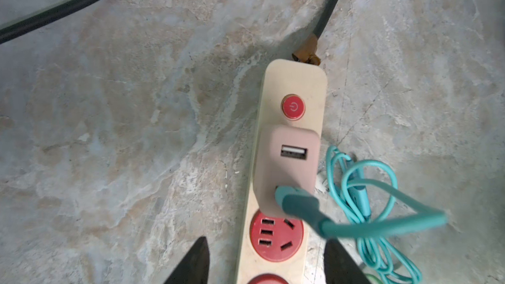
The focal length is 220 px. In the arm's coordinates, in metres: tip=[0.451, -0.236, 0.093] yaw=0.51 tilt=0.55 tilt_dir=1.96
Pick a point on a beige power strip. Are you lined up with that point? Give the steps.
Beige power strip: at (296, 78)
Where the gripper would land: (261, 212)
Gap right in the picture ≈ 0.025 m
Gap up in the picture ≈ 0.082 m
Picture right, in the arm's axes = (cos(yaw), sin(yaw)) = (cos(0.51), sin(0.51)) = (0.873, 0.488)
Picture up, in the arm's axes = (-sin(yaw), cos(yaw)) = (-0.488, 0.873)
Move = gap right * picture right + gap up * picture up = 0.025 * (0.873, 0.488) + 0.082 * (-0.488, 0.873) = (-0.018, 0.084) m
New position = tip + move = (0.451, -0.236) + (-0.018, 0.084) = (0.433, -0.152) m
Distance to move = sqrt((-0.018)^2 + 0.084^2) = 0.086 m
Lined up (within 0.02 m)? 0.086 >= 0.02, so no
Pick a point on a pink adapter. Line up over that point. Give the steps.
Pink adapter: at (284, 167)
Where the gripper would land: (261, 212)
Gap right in the picture ≈ 0.015 m
Gap up in the picture ≈ 0.026 m
Picture right, in the arm's axes = (cos(yaw), sin(yaw)) = (cos(0.51), sin(0.51)) = (0.873, 0.488)
Picture up, in the arm's axes = (-sin(yaw), cos(yaw)) = (-0.488, 0.873)
Move = gap right * picture right + gap up * picture up = 0.015 * (0.873, 0.488) + 0.026 * (-0.488, 0.873) = (0.000, 0.030) m
New position = tip + move = (0.451, -0.236) + (0.000, 0.030) = (0.451, -0.206) m
Distance to move = sqrt(0.000^2 + 0.030^2) = 0.030 m
Lined up before the move (within 0.02 m)? 0.030 >= 0.02, so no
